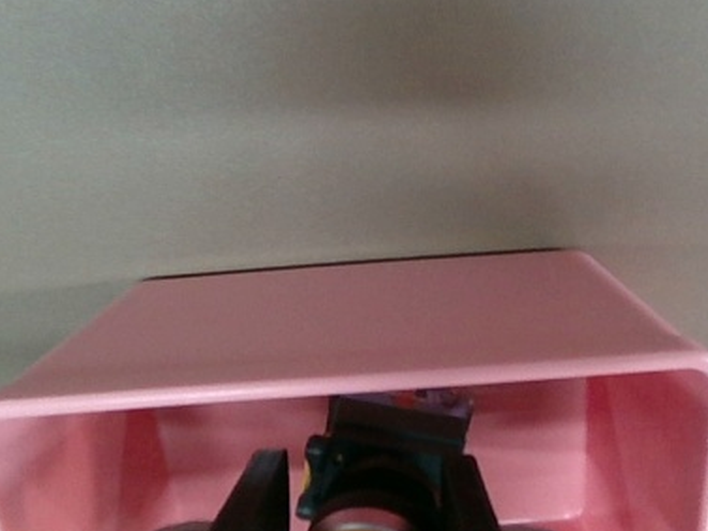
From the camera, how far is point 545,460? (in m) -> 0.22 m.
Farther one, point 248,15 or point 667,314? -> Point 667,314.
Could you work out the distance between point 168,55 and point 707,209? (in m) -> 0.15 m.
